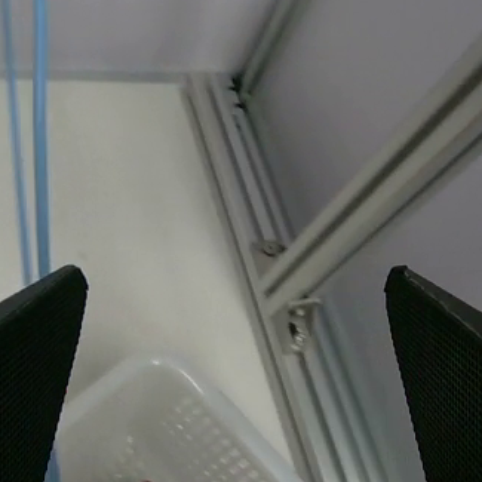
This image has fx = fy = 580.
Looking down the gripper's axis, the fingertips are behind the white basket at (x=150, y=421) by 8.3 centimeters.
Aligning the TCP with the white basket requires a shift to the left.
